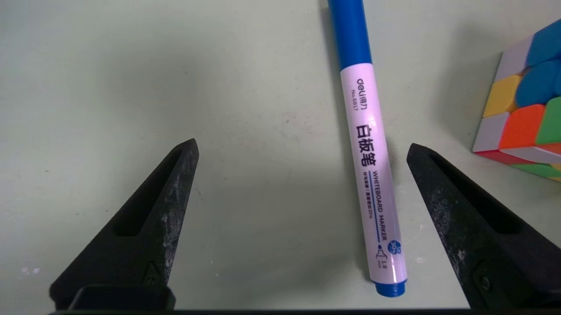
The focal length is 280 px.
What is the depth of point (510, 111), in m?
0.123
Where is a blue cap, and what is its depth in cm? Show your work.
Pixel: (352, 36)
Edges: (335, 35), (366, 29)
Size in pixels = sqrt((366 - 335)**2 + (35 - 29)**2) = 32 px
True size ~ 1.5 cm
Depth = focal length * true size / size in pixels = 280 * 1.5 / 32 = 13.1 cm
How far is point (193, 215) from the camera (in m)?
0.143
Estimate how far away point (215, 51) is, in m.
0.147
